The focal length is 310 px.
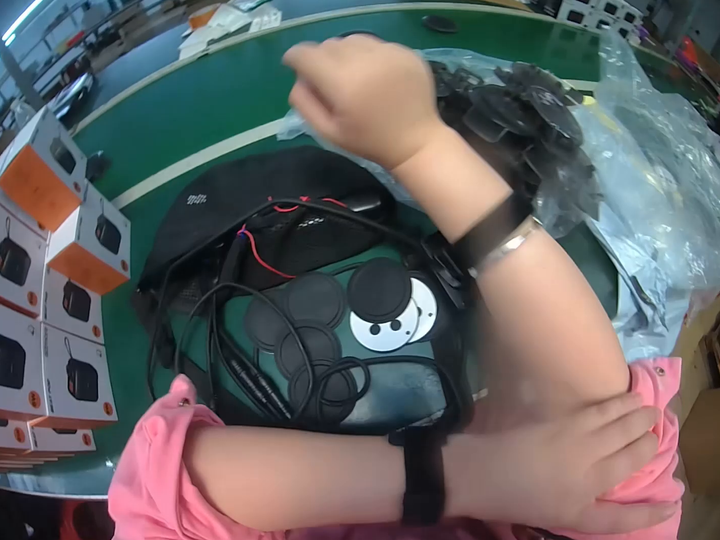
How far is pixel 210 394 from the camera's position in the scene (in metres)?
0.245

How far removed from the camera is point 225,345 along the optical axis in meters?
0.268

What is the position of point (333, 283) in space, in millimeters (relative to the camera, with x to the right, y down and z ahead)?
(-26, 13, 302)

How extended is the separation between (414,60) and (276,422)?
30.2 centimetres

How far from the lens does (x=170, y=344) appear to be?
11.24 inches

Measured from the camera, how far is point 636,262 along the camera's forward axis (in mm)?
274

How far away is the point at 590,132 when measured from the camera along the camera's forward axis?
0.302m

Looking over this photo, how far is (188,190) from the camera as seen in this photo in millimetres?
306

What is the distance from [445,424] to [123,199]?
1.635ft

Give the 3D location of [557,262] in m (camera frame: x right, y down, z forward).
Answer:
(0.125, -0.006, 0.170)

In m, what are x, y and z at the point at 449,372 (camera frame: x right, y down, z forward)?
(0.079, 0.090, 0.258)

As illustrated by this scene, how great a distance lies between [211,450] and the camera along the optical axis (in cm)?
14.7

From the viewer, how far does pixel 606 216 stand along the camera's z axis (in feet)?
0.988

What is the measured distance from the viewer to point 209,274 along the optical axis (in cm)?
30.3
